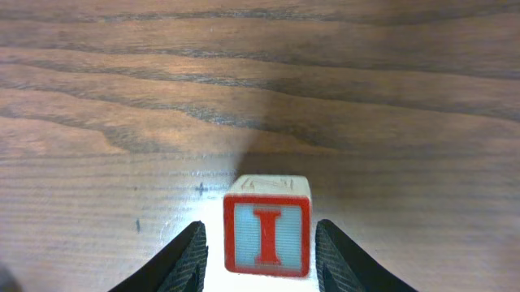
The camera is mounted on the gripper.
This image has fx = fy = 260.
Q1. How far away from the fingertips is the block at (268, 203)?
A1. 1.8 centimeters

